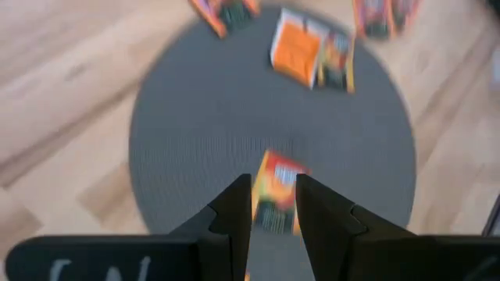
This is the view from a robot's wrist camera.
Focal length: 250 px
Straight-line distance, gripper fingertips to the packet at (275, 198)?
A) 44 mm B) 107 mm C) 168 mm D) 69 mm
C)
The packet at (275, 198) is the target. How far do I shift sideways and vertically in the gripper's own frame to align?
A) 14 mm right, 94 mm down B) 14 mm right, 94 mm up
A)
